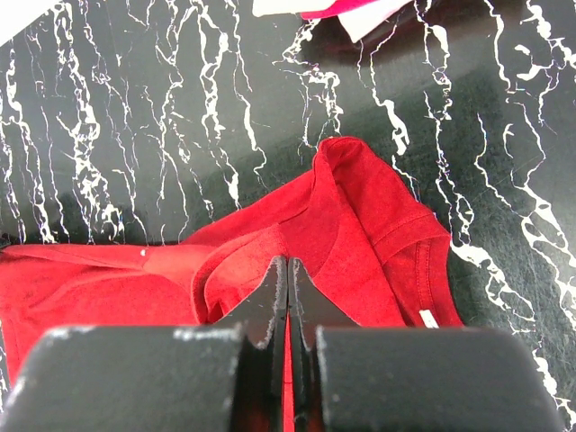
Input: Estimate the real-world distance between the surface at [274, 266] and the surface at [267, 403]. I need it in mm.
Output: Close to 69 mm.
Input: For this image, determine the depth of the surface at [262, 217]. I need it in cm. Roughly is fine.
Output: The surface at [262, 217] sits about 34 cm away.
